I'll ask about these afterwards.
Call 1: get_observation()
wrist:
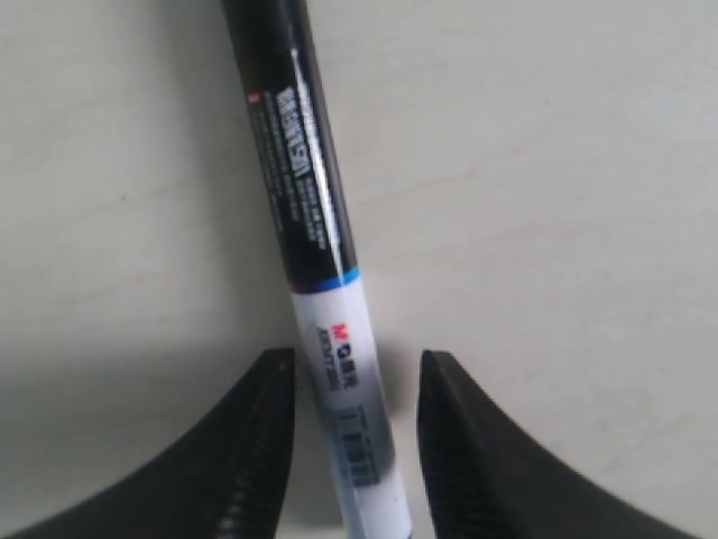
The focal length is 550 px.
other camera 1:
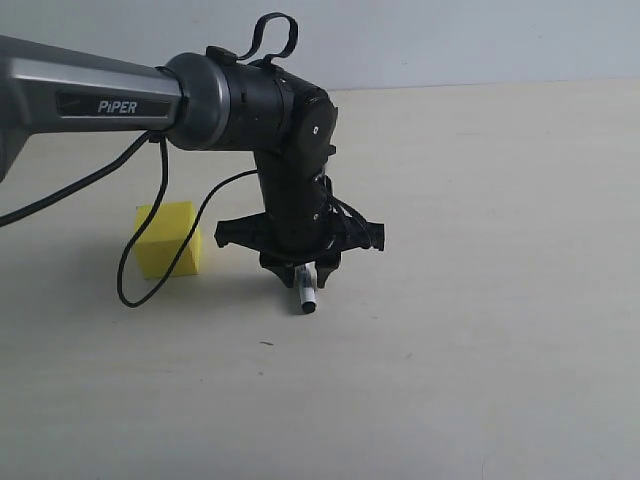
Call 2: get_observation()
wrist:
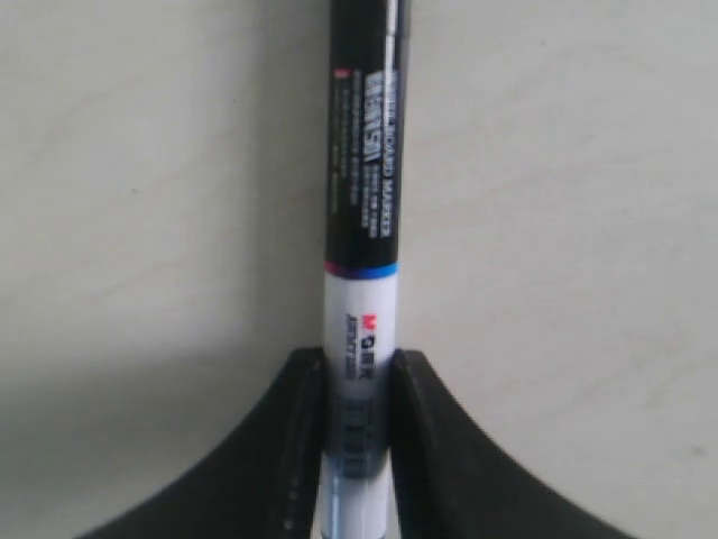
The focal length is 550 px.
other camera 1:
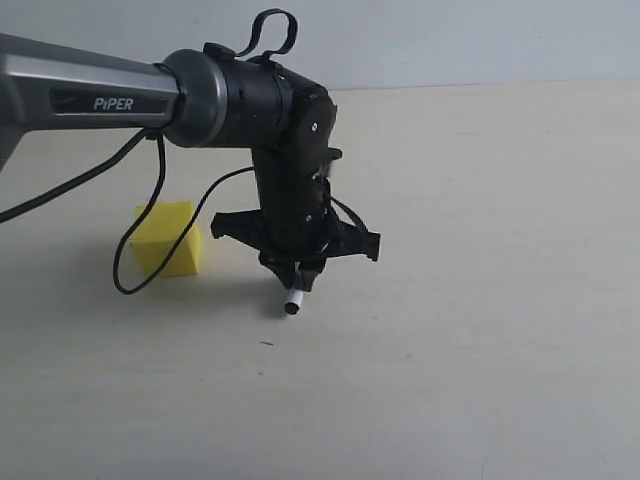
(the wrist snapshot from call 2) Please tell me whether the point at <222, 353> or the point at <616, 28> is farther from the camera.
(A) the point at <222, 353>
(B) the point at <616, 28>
A
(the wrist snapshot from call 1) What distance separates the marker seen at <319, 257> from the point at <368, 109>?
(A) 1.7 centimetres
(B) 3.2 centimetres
B
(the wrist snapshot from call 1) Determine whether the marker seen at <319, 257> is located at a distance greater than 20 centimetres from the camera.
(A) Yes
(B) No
B
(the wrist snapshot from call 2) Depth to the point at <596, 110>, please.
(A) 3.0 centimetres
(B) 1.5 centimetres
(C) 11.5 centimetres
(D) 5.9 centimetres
C
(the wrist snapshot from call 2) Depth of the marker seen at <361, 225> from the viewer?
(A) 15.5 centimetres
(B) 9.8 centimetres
B
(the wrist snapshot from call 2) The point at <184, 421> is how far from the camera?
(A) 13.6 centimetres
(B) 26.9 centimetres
A
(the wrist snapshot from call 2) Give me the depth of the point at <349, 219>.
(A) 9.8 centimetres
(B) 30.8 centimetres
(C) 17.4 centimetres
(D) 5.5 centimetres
A
